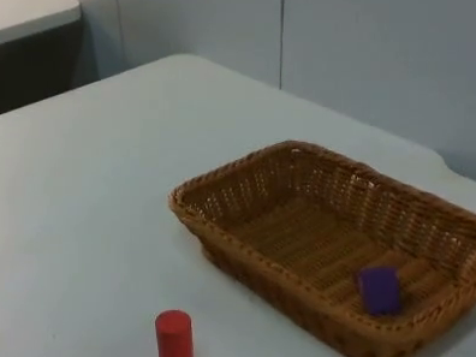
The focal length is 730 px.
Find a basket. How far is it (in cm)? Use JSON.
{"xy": [295, 216], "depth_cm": 78.7}
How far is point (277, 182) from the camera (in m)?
0.802
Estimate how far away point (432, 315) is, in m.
0.568
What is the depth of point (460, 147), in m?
0.883
